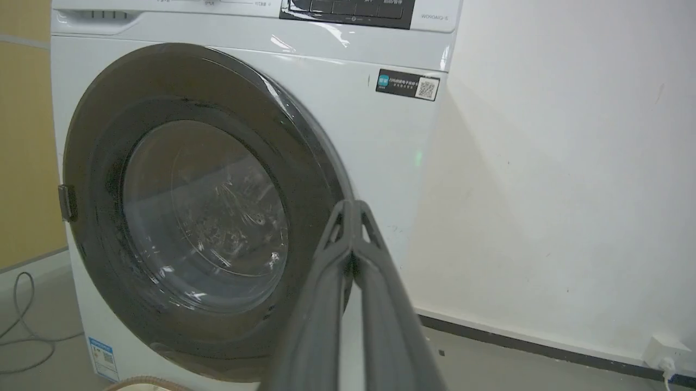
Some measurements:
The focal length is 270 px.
Pick the farther one: the point at (394, 60) or the point at (266, 234).
Answer:
the point at (266, 234)
Need depth of the point at (147, 297) from the camera. Measure in millimeters.
Answer:
435 mm
Report the depth value at the point at (520, 271). Measure in millimeters.
Answer:
810 mm
Which is closer to where the photo was taken from, the point at (59, 377) or the point at (486, 316)?
Answer:
the point at (59, 377)
Measure how far the point at (394, 60) and the point at (520, 271) are from each other. Measure in millimeters.
Answer:
814 mm
Estimate how far from the lens the point at (485, 272) is. Measure in millimeters.
Answer:
833 mm
